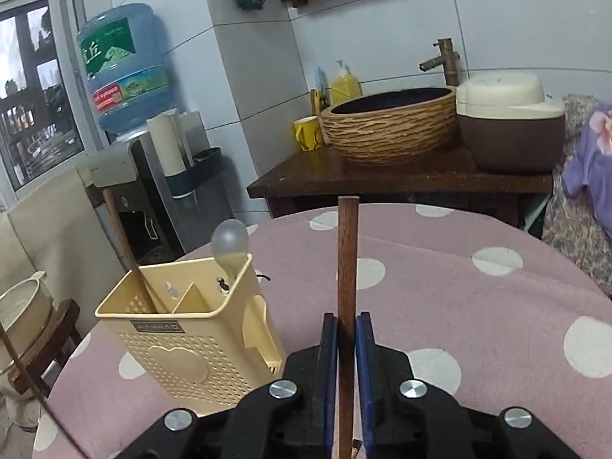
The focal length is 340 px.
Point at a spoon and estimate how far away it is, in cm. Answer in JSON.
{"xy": [229, 239], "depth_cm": 25.6}
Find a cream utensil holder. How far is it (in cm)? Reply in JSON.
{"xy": [180, 338], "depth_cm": 21.9}
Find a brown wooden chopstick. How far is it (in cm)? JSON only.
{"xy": [346, 266], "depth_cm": 11.8}
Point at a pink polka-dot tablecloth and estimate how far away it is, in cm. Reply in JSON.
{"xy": [485, 321], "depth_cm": 33.6}
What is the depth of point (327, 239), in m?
0.569
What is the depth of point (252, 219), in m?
1.106
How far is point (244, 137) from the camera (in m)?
0.936
